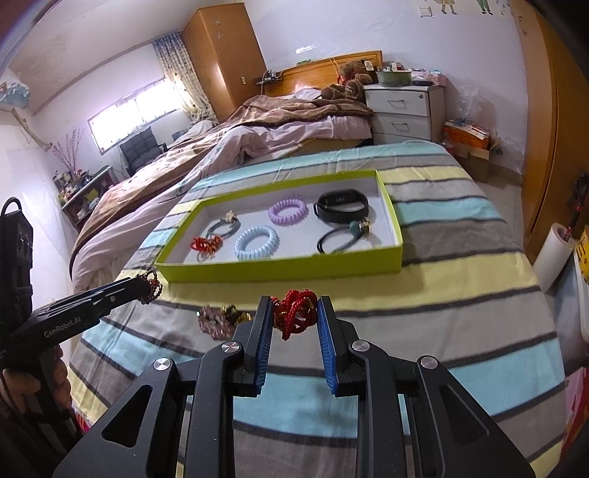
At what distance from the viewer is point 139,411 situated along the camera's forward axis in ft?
0.150

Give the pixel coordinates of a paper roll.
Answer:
(556, 254)

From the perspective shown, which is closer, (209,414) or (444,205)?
(209,414)

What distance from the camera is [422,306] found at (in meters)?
0.159

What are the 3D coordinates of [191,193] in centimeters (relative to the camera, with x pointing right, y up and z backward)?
(-24.1, 12.7, -49.3)

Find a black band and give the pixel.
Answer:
(340, 206)

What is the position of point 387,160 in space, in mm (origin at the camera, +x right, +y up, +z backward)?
(166, 151, -354)

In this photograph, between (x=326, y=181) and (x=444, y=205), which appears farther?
(x=326, y=181)

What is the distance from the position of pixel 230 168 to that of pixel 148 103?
252.3 centimetres

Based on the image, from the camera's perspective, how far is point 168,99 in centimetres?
215.3

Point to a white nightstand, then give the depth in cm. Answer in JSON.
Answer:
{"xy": [401, 108], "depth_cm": 95.1}

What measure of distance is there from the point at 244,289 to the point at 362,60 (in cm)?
169.2

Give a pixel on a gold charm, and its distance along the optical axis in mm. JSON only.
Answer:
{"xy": [221, 318], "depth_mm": 191}

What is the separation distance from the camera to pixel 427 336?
0.139 metres

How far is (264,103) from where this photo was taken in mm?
1797

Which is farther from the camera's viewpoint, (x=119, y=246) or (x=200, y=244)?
(x=119, y=246)

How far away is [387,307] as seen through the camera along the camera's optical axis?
0.169m

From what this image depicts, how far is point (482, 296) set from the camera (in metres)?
0.141

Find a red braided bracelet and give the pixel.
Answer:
[297, 312]

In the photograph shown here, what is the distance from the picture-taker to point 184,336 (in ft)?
0.648

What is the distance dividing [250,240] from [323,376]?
0.185m

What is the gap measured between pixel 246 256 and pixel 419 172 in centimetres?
28.7
